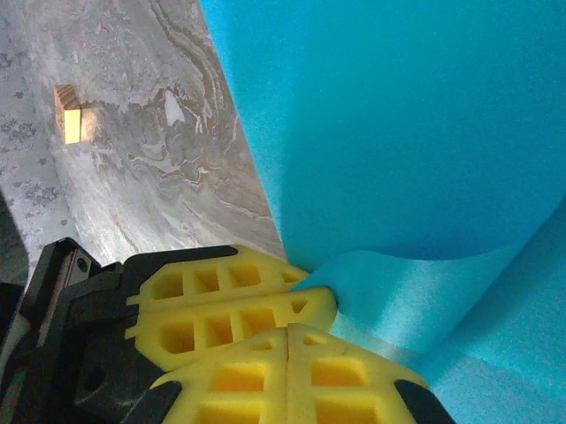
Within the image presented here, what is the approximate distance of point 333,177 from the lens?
0.108 metres

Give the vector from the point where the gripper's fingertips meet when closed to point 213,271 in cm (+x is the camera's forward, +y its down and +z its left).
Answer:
(2.5, -1.5, 2.5)

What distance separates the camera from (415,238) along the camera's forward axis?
0.304 ft

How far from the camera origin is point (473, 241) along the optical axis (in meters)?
0.081

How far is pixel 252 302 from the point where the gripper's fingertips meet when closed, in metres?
0.019

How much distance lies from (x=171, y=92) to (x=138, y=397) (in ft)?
0.463

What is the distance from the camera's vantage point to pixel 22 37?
1.495 ft

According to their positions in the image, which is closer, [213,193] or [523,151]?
[523,151]

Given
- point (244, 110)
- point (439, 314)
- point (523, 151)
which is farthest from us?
point (244, 110)

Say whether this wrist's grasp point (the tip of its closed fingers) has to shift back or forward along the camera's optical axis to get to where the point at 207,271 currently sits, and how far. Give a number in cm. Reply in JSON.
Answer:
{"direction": "forward", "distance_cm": 2.4}

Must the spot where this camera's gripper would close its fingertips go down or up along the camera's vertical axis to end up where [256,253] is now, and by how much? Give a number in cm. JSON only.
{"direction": "up", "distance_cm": 2.0}

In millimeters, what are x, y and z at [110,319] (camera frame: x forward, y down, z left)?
(102, 32, 51)

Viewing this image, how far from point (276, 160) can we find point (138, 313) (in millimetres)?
68

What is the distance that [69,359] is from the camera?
97 millimetres

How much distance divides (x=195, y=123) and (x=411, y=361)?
0.439 ft

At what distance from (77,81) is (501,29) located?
34.4cm

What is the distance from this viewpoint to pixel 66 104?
1.057 feet

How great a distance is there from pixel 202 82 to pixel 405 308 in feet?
0.397

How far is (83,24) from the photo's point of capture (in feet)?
0.813

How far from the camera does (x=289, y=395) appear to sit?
0.060 m

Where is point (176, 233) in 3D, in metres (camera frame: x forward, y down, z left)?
(0.230, 0.014, 0.072)

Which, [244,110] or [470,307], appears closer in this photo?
[470,307]

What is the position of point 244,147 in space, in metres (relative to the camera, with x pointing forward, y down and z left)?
(0.139, -0.026, 0.016)

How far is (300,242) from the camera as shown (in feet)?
0.429

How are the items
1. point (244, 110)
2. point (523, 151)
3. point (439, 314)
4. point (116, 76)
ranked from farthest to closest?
1. point (116, 76)
2. point (244, 110)
3. point (439, 314)
4. point (523, 151)

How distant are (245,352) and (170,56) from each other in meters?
0.146
